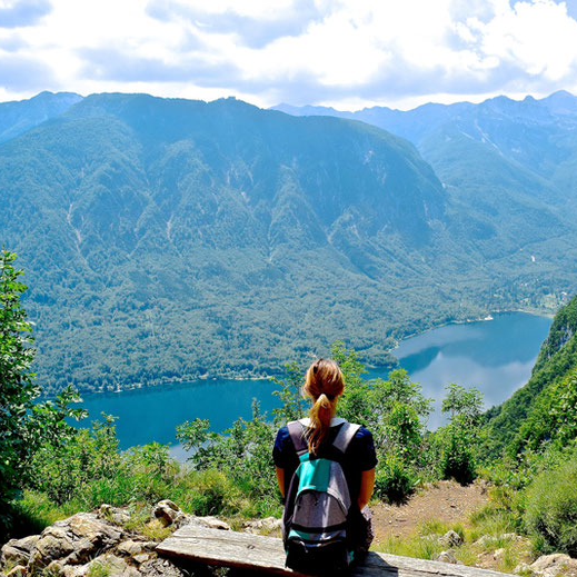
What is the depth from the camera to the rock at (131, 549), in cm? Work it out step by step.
Edges: (116, 549), (142, 546)
Real size across the view ≈ 25.0 cm
Size in pixels = sqrt((142 - 116)^2 + (549 - 546)^2) = 26 px
Focal length ≈ 500 px
Depth = focal length * real size / size in pixels = 500 * 25.0 / 26 = 480.8 cm
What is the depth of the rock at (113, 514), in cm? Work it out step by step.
Edges: (97, 509), (130, 519)
Real size across the view ≈ 37.8 cm
Size in pixels = sqrt((130 - 97)^2 + (519 - 509)^2) = 34 px
Depth = focal length * real size / size in pixels = 500 * 37.8 / 34 = 555.9 cm
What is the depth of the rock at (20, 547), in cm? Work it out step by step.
Edges: (1, 560), (39, 535)
Real size across the view ≈ 42.3 cm
Size in pixels = sqrt((39 - 1)^2 + (560 - 535)^2) = 45 px
Depth = focal length * real size / size in pixels = 500 * 42.3 / 45 = 470.0 cm
